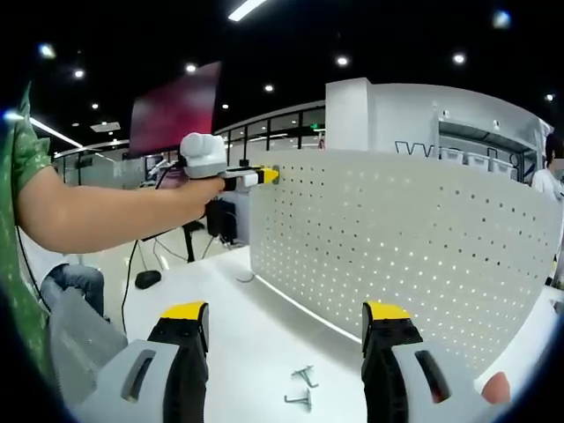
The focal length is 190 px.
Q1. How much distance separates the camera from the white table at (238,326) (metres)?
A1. 0.359

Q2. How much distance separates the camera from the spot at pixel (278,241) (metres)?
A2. 0.450

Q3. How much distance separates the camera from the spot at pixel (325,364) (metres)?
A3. 0.267

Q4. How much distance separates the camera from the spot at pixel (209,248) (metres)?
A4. 2.434

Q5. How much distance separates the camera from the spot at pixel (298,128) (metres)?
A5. 3.885

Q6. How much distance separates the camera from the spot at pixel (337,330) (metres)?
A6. 0.355

